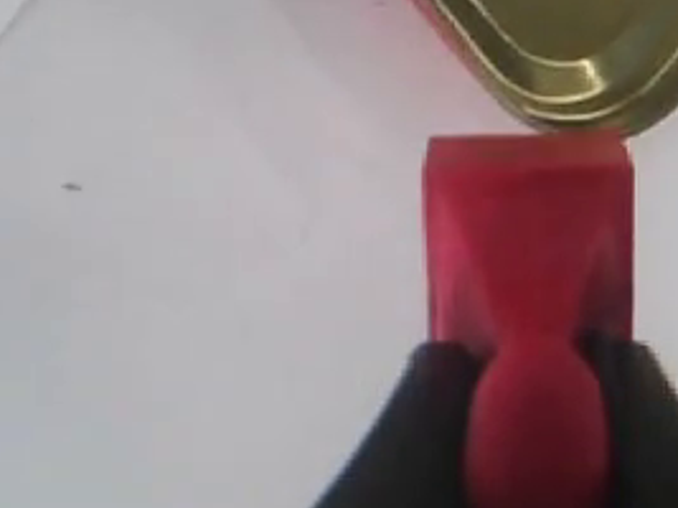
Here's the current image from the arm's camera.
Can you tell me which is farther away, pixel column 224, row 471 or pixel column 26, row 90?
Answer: Pixel column 224, row 471.
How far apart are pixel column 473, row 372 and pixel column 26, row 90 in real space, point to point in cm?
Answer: 6.0 centimetres.
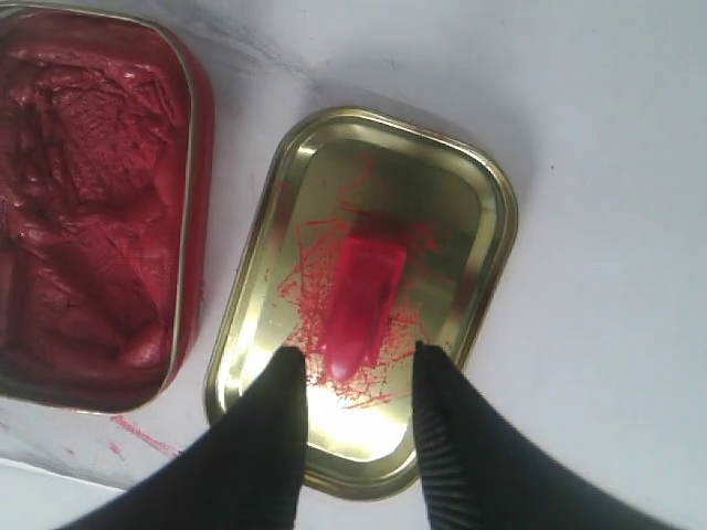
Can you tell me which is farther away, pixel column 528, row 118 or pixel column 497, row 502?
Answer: Pixel column 528, row 118.
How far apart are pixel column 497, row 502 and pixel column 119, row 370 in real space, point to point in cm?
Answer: 16.6 centimetres.
